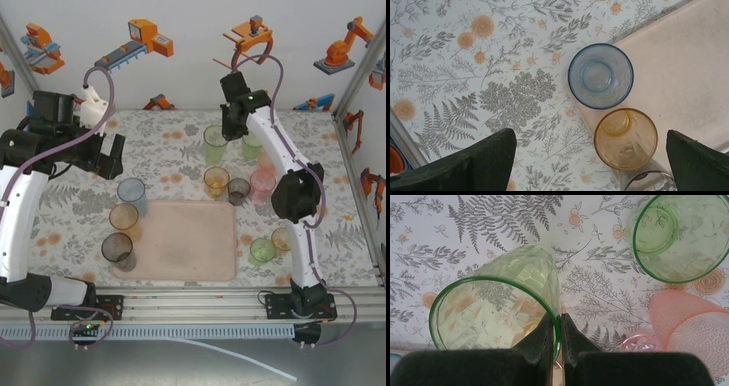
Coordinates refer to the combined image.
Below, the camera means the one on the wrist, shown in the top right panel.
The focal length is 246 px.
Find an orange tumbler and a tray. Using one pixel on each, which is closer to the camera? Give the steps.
Orange tumbler: pixel (626, 138), depth ≈ 38.4 cm
Tray: pixel (702, 71), depth ≈ 44.7 cm
Compare the depths: 38.4 < 44.7
Closer: orange tumbler
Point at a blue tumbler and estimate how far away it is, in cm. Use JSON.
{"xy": [601, 76], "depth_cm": 41.1}
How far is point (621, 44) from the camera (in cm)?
43.9
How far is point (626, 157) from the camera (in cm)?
34.4
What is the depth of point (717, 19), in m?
0.436
